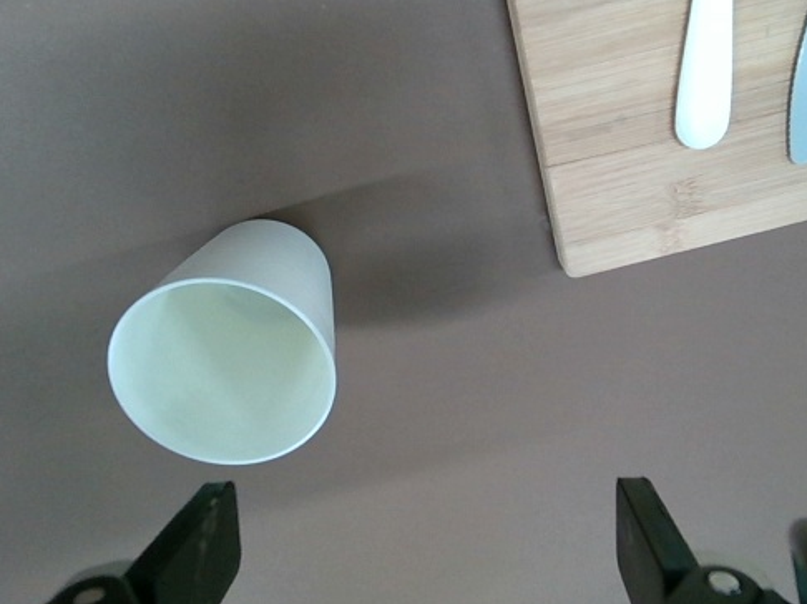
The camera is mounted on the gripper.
> Distance from the end of the fingers to the wooden cutting board at 615,19, please.
185 millimeters
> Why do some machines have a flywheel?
A flywheel stores rotational energy and helps keep the machine's speed steady.
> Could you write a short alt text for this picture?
A pale cup sits on a grey surface near a wooden board, with dark gripper jaws at the bottom edge.
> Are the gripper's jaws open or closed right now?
Open, spread wide apart
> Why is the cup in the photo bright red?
The cup isn't red; it's a pale, whitish colour.
